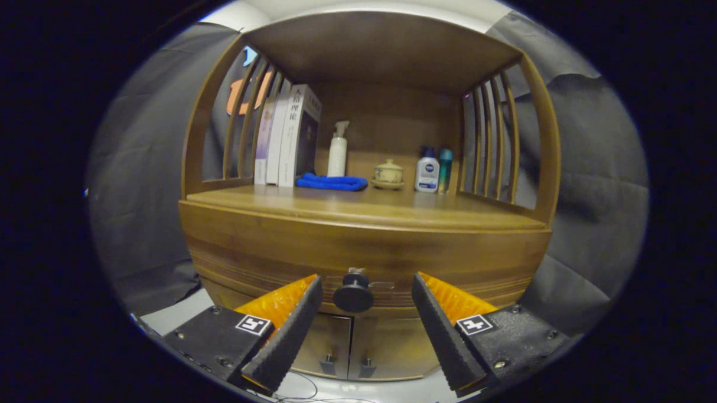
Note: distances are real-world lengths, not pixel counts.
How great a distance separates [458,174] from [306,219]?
0.48m

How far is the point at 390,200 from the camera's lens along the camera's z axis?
295 millimetres

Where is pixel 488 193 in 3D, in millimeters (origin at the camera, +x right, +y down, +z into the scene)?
(285, -20, 349)

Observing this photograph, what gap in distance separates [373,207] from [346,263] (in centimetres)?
8.9

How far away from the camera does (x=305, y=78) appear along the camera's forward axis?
1.458ft

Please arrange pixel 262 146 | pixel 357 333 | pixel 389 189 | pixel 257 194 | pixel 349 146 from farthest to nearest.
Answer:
1. pixel 349 146
2. pixel 389 189
3. pixel 262 146
4. pixel 257 194
5. pixel 357 333

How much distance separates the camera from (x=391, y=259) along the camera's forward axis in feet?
0.59

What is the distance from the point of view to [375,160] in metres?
0.52

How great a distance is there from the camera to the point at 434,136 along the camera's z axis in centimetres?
48.8

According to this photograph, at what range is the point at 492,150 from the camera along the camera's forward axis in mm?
334

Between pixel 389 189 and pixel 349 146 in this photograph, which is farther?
pixel 349 146

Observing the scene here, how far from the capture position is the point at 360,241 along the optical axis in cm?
18.0

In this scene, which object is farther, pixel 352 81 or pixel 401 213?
pixel 352 81

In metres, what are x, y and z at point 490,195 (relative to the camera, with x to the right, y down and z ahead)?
(0.283, -0.015, 0.338)

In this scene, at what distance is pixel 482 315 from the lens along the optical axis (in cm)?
6.2

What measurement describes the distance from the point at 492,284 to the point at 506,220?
98mm

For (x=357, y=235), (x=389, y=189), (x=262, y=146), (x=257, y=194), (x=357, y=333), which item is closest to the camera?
(x=357, y=235)

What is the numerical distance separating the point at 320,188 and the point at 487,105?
0.45 meters

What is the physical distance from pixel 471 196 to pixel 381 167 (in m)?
0.24

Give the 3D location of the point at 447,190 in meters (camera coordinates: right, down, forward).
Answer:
(0.250, -0.037, 0.495)

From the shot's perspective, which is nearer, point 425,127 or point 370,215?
point 370,215

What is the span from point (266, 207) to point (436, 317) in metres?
0.20

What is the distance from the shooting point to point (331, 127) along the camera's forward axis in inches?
19.79
